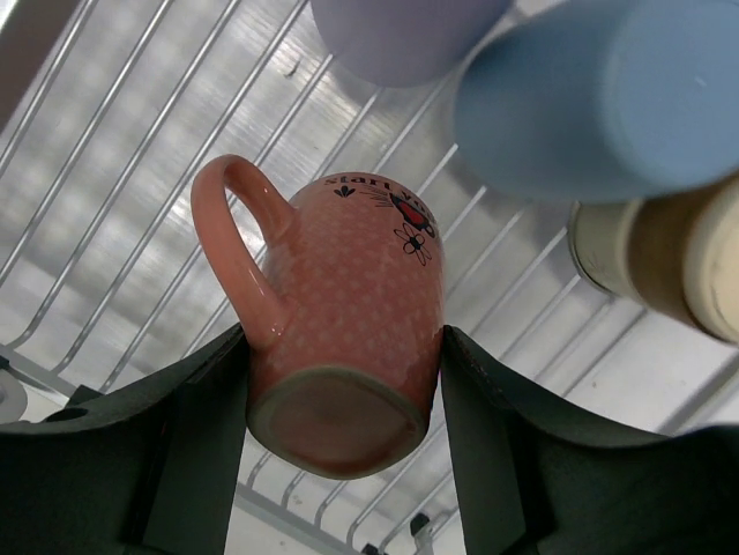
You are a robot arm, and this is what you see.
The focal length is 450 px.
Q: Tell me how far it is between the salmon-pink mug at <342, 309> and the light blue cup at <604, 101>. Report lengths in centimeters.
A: Around 8.6 centimeters.
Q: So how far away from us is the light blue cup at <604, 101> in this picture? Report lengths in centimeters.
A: Around 11.5 centimeters.
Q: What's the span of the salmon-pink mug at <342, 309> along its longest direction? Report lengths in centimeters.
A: Around 9.2 centimeters.
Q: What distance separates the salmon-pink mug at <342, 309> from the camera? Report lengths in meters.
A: Around 0.114 meters.
